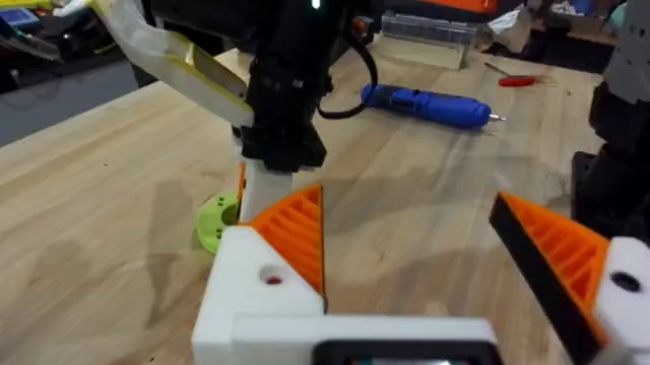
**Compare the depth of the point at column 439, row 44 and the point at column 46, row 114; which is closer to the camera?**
The point at column 439, row 44.

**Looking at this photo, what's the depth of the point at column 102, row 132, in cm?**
Approx. 54.8 cm.

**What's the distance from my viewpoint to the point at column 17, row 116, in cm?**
Approx. 127.2 cm.

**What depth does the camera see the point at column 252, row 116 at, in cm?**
Approx. 27.6 cm.

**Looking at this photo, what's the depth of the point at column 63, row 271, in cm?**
Approx. 34.8 cm.

